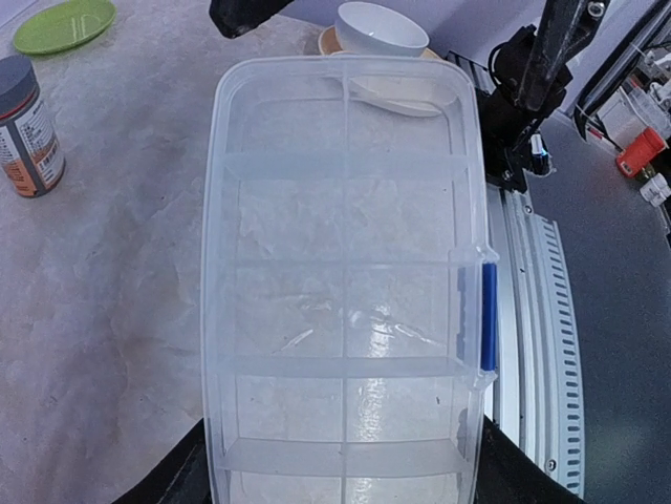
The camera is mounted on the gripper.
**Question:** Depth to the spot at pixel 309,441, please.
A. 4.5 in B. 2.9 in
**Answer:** B. 2.9 in

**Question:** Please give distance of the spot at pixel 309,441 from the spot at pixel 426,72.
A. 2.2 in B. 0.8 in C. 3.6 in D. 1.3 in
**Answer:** C. 3.6 in

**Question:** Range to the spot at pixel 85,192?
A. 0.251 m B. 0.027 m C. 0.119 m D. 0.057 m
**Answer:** A. 0.251 m

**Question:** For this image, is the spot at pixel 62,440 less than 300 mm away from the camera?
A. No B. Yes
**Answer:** B. Yes

